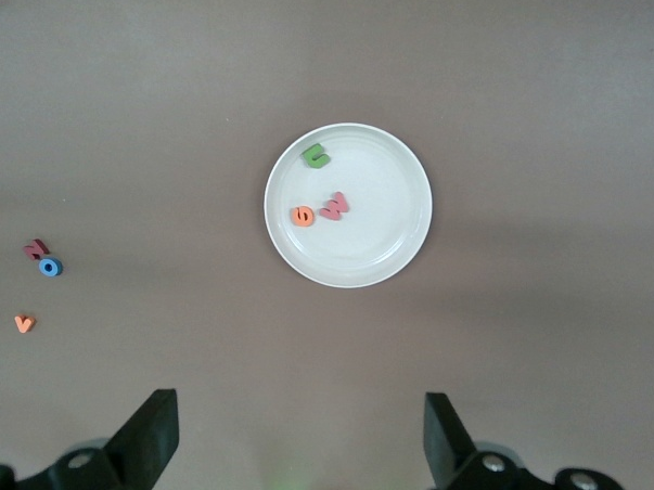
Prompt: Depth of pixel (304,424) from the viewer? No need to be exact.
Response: It's about 61 cm away.

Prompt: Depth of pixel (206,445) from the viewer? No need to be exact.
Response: It's about 64 cm away.

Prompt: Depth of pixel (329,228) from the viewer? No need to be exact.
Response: It's about 53 cm away.

